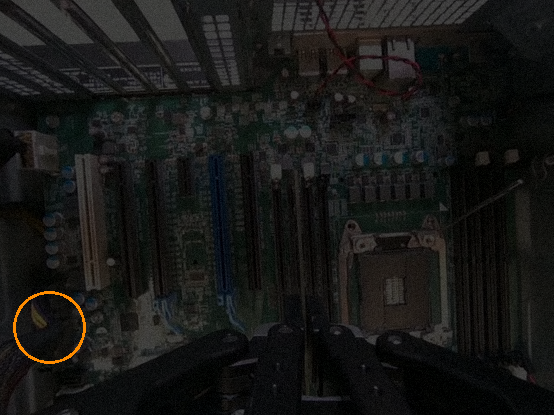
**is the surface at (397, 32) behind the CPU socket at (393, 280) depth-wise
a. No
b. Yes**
a

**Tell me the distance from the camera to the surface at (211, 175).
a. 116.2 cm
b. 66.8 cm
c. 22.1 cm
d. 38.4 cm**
c

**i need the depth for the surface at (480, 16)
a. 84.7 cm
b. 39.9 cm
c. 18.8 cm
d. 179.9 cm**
c

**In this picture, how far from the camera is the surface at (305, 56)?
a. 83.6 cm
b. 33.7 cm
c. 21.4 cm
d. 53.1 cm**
c

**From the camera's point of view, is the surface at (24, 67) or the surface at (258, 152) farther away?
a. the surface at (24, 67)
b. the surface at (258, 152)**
b

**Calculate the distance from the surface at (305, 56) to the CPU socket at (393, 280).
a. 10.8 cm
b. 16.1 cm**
b

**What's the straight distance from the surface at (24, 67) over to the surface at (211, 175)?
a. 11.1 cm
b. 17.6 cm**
a

